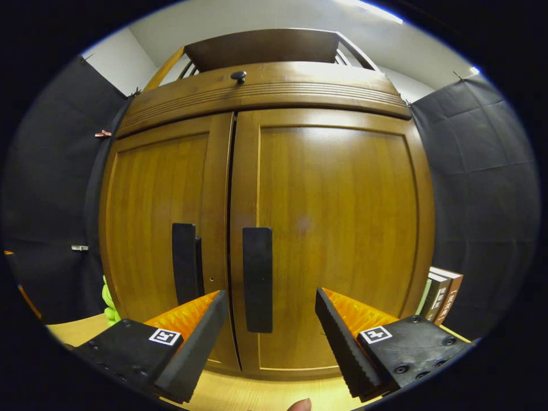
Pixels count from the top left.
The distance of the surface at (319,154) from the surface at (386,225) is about 5.3 inches.
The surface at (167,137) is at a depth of 9.4 inches.
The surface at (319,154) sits 8.6 inches from the camera.
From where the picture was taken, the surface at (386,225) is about 7.9 inches away.
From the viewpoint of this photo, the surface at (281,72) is 9.7 inches away.
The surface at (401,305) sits 7.2 inches from the camera.
